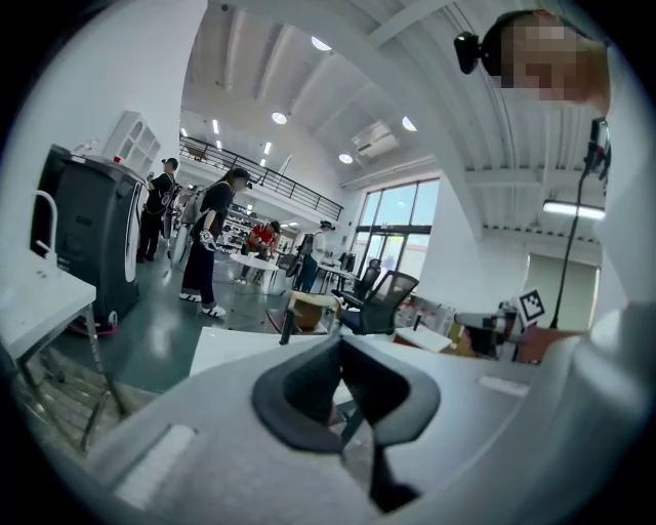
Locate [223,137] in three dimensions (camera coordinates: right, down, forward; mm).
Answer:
(-4516, -5084, 4522)

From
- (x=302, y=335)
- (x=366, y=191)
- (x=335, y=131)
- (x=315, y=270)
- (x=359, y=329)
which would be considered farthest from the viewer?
(x=366, y=191)

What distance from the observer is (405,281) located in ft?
4.211

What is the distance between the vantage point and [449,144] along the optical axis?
1256 mm

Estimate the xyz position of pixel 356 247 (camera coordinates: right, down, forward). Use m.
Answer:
(0.948, -0.624, 6.678)

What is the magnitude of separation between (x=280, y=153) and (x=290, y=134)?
0.927 metres

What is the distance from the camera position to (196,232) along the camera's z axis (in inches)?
48.70

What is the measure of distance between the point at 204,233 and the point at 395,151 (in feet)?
21.549

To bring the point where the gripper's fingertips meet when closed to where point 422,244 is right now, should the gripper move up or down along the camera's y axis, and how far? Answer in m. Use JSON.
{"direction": "up", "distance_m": 0.602}

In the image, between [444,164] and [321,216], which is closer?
[444,164]

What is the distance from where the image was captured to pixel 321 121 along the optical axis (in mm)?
4936

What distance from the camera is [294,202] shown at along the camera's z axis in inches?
244.52

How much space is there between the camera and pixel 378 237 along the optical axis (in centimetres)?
594.5

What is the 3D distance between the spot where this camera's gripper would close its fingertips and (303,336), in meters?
0.782

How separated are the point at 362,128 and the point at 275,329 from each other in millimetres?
6705

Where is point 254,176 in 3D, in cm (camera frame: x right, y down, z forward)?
(-329.1, -352.1, 552.8)

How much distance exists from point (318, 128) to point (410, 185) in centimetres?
448.4

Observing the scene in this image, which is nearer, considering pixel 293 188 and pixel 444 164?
pixel 444 164

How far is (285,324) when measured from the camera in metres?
0.670

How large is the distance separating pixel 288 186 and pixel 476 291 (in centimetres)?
732.3

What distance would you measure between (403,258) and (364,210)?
316.3 centimetres

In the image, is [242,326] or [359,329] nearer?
[359,329]

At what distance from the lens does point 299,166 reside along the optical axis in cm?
623.5

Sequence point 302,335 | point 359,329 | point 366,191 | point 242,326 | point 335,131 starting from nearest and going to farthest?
point 302,335 → point 359,329 → point 242,326 → point 335,131 → point 366,191

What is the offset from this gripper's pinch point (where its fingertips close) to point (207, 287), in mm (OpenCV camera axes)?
(-1356, 220, 1260)

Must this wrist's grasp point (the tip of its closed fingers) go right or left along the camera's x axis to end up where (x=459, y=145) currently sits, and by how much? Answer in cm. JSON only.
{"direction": "right", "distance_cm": 154.5}

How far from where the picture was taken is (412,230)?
4.799 meters
